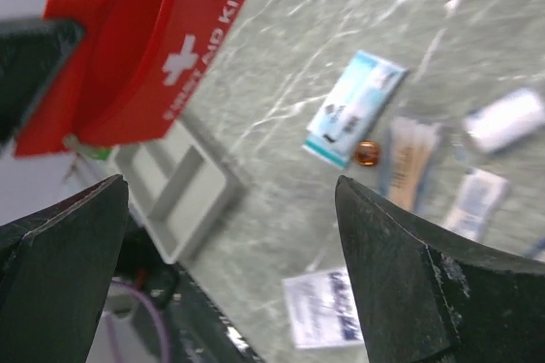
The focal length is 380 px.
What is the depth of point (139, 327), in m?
0.539
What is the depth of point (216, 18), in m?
0.236
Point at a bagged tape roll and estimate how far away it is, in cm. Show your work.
Pixel: (514, 116)
Endpoints: (497, 101), (517, 139)
Apparent span = sqrt((517 - 497)**2 + (139 - 101)**2) = 43 px
Physical span ~ 3.3 cm
Depth = focal length * physical span / apparent span = 380 * 3.3 / 43 = 29.2 cm
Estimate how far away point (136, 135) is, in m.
0.268
